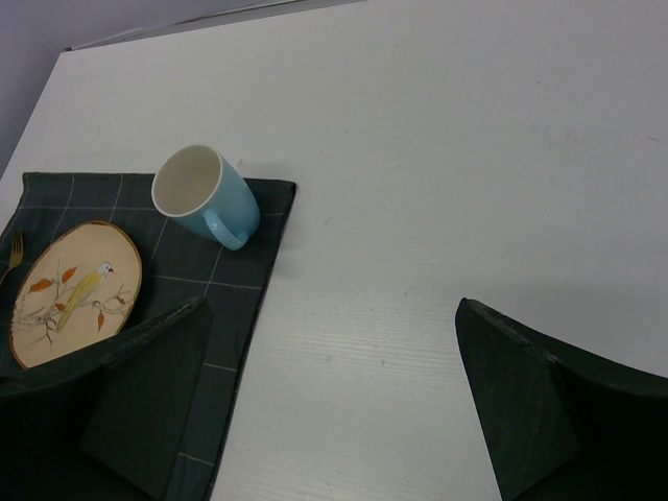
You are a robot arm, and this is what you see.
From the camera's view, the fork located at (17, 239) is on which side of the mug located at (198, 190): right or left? Left
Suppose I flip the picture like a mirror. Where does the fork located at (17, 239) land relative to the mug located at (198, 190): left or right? Right
